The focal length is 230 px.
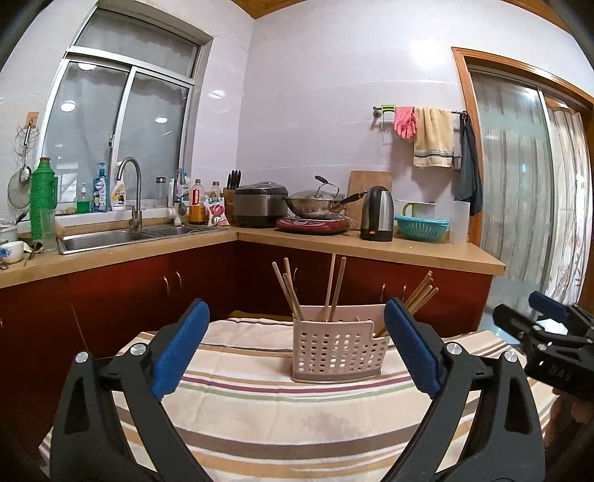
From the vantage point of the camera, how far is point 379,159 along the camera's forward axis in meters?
1.247

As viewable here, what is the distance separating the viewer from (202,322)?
0.339 ft

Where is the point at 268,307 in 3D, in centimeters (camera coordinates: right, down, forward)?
(-13.6, 32.1, 104.3)

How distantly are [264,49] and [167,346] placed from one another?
228.7 cm

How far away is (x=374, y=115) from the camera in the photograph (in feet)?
3.966

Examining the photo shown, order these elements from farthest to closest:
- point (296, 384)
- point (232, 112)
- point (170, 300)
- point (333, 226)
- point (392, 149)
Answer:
point (232, 112) > point (392, 149) > point (333, 226) > point (170, 300) > point (296, 384)

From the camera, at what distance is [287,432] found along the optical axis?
0.261m

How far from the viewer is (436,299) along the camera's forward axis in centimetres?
68.4

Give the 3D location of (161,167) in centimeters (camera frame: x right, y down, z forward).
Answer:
(-94.1, -49.9, 133.3)

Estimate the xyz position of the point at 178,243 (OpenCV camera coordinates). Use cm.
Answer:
(-43.9, 1.2, 76.6)

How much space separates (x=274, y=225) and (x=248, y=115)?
1095mm

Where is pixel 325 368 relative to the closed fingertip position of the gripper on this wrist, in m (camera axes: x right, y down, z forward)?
(0.051, 0.205, 0.246)

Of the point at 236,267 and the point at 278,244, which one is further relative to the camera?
the point at 236,267

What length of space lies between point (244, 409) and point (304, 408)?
103 mm

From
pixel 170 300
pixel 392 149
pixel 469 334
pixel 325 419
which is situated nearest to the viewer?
pixel 325 419

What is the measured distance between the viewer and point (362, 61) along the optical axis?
1.172 m

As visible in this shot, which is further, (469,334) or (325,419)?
(469,334)

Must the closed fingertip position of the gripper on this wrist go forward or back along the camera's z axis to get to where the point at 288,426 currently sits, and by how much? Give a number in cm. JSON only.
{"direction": "forward", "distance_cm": 14.2}

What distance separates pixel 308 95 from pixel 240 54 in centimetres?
87.7

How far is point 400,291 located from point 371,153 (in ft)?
2.892

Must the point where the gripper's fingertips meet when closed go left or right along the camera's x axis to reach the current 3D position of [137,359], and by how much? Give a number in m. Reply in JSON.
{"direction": "left", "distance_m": 0.059}

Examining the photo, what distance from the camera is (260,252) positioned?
1.023 metres

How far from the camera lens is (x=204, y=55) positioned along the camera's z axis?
126.8 cm

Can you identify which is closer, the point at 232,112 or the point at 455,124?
the point at 455,124

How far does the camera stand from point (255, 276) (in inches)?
41.68

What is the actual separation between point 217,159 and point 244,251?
0.902m

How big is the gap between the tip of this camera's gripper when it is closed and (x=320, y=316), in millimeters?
311
